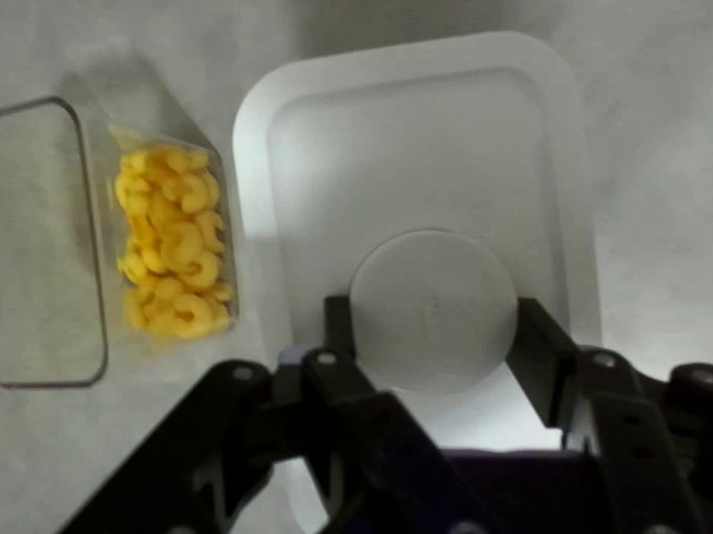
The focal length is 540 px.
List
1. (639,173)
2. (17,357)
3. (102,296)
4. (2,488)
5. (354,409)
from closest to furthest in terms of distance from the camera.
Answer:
(354,409) < (102,296) < (17,357) < (639,173) < (2,488)

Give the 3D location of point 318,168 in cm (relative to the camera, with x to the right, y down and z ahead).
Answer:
(-1.2, -3.2, 17.5)

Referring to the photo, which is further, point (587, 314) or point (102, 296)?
point (102, 296)

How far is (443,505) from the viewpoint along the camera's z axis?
74mm

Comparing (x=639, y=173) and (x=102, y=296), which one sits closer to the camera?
(x=102, y=296)

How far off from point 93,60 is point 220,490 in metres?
0.471

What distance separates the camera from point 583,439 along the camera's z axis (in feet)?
0.349

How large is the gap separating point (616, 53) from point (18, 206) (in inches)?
14.90

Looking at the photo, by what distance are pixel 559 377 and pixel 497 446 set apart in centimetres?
6.0

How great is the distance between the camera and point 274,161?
17.4cm

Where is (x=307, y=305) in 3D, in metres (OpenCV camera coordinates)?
(-0.017, 0.013, 0.182)

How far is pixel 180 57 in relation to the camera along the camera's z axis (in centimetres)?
43.5

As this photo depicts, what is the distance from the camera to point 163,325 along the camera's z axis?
39.9cm

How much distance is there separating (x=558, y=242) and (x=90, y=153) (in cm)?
24.5

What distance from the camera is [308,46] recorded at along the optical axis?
40.0cm

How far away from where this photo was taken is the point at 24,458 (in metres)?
0.528

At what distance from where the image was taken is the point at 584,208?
0.177 m

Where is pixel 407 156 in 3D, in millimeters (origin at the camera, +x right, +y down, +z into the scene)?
(16, -35, 175)

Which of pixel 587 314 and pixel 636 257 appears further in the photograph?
pixel 636 257

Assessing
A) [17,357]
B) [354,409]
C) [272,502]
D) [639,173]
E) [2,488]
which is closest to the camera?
[354,409]

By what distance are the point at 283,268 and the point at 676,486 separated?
0.415ft

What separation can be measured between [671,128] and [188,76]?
34.6 centimetres

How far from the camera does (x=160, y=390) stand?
0.469 metres
